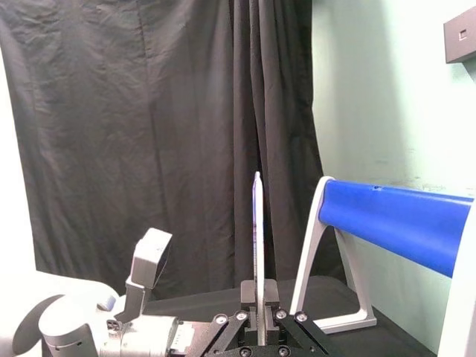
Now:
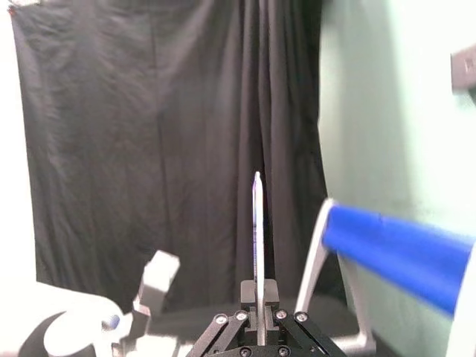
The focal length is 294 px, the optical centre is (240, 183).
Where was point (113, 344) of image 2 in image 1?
[108, 321]
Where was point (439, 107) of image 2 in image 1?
[433, 81]
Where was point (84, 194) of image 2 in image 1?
[79, 188]
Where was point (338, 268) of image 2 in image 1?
[337, 249]
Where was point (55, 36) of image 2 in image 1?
[40, 28]
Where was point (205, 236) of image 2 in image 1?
[203, 224]
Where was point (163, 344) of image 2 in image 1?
[160, 324]
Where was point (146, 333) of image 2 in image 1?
[141, 312]
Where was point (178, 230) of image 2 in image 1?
[176, 220]
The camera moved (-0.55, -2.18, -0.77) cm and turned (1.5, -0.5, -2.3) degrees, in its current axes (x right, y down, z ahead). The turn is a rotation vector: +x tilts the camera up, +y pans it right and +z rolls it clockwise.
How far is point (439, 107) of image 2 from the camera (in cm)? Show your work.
Same point in image 1: (433, 81)
Lens distortion: small
Without the rotation = (433, 81) rotated by (-1.5, 0.5, 2.3) degrees = (439, 97)
Shift in y = 97 - 107 = -10 px
Pixels from centre = 97 - 183 = -86 px
Depth = (focal length * move down - pixels from centre * move ahead) / shift = (294 * (-2.18) - (-86) * (-0.77)) / (-10) = (-640.92 - 66.22) / (-10) = -707.14 / (-10) = 70.7 cm
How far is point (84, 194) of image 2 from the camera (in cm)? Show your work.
Same point in image 1: (79, 188)
Lens distortion: small
Without the rotation = (79, 188) rotated by (-1.5, 0.5, 2.3) degrees = (82, 189)
Shift in y = 189 - 194 = -5 px, too small to triangulate
Depth by eye ~ 131.6 cm
